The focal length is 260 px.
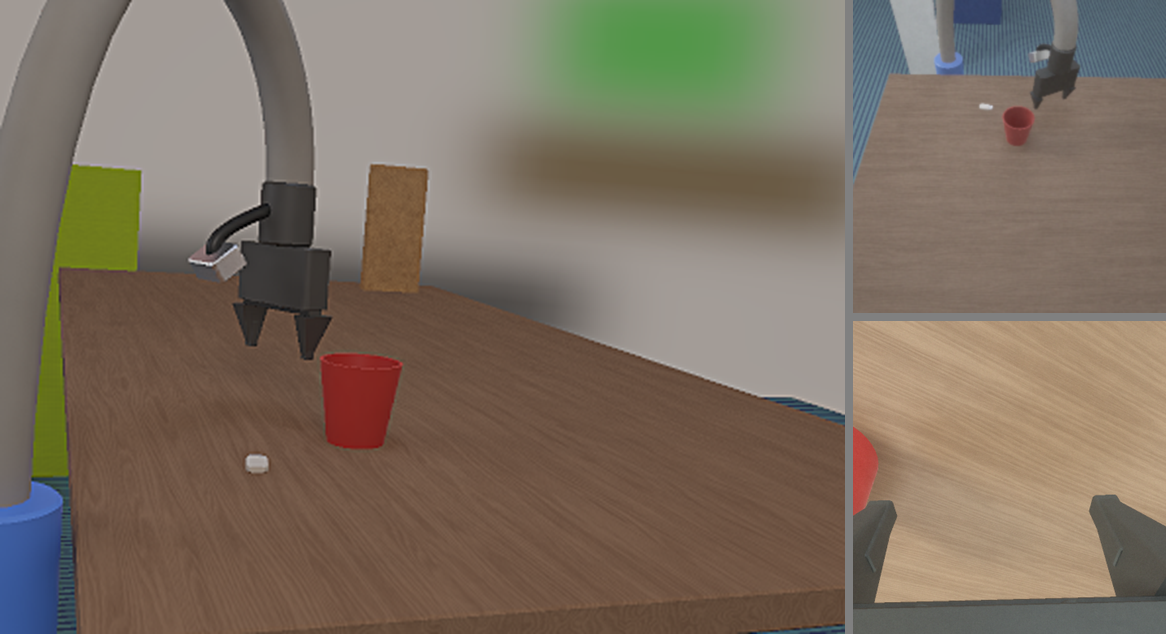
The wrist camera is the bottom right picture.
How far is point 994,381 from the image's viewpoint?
0.147m

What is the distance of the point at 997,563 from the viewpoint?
24.1 cm

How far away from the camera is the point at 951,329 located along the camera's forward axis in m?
0.130

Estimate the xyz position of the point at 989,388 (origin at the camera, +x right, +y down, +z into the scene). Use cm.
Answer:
(-1.2, -5.1, 14.9)

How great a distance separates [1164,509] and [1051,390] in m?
0.135

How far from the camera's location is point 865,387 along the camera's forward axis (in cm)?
14.4

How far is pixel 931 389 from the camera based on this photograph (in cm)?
14.7

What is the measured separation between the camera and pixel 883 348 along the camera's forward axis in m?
0.133

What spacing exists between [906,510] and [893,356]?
4.39 inches

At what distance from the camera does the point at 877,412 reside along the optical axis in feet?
0.501

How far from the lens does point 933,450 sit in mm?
170

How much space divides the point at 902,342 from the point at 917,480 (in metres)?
0.088

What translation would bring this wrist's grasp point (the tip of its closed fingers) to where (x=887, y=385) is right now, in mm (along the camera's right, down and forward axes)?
(-62, -64, 37)

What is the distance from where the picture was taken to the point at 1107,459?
0.595ft

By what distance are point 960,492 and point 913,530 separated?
0.192ft

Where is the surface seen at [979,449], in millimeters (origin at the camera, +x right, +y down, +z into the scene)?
(-20, -18, 171)

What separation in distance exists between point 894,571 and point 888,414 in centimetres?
15.9

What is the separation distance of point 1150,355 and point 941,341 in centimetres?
11.0

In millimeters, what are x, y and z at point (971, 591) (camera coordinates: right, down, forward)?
(-39, 116, 266)
